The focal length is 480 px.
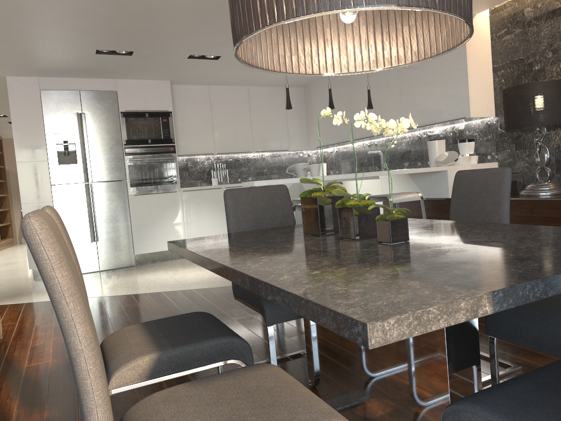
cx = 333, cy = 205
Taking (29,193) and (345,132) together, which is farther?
(345,132)

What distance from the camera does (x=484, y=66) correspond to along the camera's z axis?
4930 mm

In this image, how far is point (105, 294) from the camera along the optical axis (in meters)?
4.82

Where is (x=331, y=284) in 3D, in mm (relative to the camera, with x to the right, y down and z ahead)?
(-5, 165, 1004)

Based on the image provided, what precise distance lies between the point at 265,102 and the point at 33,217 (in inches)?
281

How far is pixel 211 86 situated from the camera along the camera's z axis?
7.24 metres

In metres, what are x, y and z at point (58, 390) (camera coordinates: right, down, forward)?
(-1.42, 0.95, 2.49)

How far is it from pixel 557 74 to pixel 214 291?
12.2 ft

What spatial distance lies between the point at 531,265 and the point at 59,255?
2.97ft

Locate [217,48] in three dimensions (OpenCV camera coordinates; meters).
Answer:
(-1.28, -1.74, 5.33)

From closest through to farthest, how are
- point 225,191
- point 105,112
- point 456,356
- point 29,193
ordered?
point 456,356 → point 225,191 → point 29,193 → point 105,112

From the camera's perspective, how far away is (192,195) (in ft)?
22.5

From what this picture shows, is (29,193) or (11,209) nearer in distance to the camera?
(29,193)

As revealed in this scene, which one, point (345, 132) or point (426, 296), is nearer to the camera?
point (426, 296)

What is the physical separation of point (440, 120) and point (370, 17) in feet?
13.2

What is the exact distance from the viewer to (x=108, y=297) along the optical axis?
4.66 meters

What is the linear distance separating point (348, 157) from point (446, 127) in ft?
7.38

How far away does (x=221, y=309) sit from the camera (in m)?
3.84

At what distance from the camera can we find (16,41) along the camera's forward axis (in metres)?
4.58

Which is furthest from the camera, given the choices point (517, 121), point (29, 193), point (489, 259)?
point (29, 193)

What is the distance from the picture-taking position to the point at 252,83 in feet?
24.0

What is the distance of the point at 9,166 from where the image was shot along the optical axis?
11368 mm

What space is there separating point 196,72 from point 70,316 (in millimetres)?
6063
